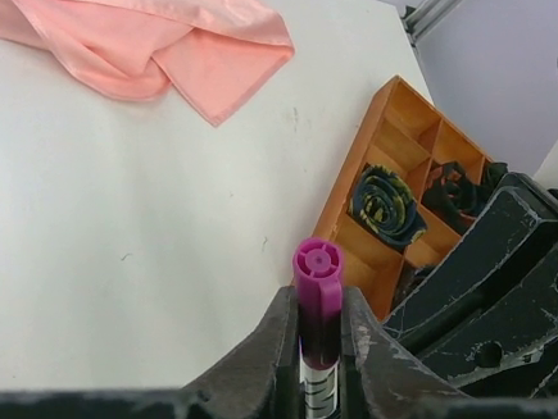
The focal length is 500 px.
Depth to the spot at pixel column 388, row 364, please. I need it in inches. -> 3.4
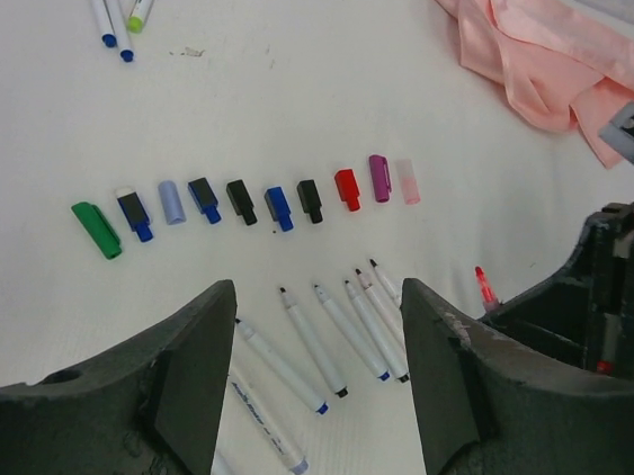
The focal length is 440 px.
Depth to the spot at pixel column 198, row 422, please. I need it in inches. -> 4.1
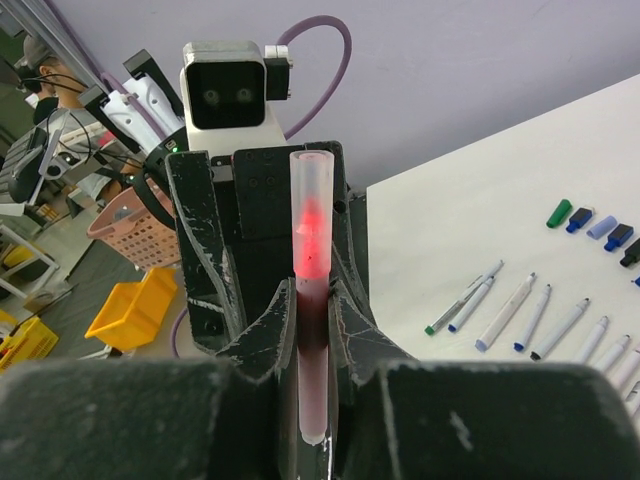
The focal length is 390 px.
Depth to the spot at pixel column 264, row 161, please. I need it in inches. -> 8.3
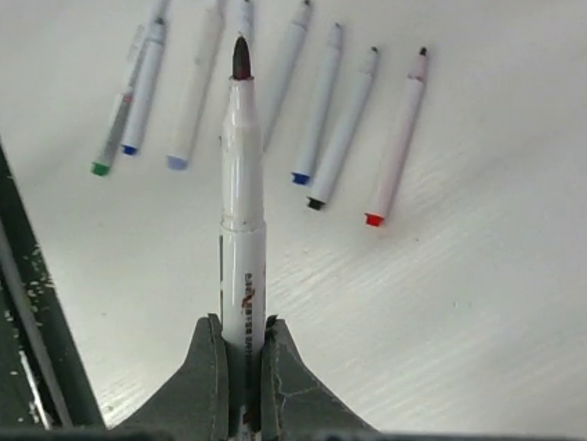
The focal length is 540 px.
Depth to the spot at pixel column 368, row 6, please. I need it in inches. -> 11.2
